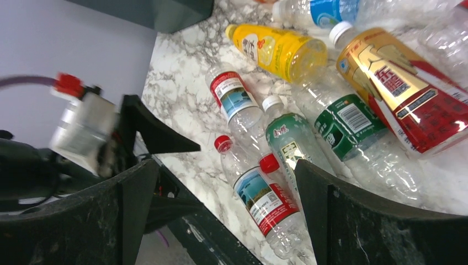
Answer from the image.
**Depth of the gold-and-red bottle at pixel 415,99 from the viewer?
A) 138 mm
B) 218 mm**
B

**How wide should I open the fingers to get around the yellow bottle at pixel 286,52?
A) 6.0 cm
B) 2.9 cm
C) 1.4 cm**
A

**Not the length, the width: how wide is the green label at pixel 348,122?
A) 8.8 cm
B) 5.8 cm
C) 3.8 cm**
B

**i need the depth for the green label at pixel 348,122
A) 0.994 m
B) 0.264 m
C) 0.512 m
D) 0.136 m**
B

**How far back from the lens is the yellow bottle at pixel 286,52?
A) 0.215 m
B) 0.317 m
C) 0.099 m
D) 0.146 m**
B

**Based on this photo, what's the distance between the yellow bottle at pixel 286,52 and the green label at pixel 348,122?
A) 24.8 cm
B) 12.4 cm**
B

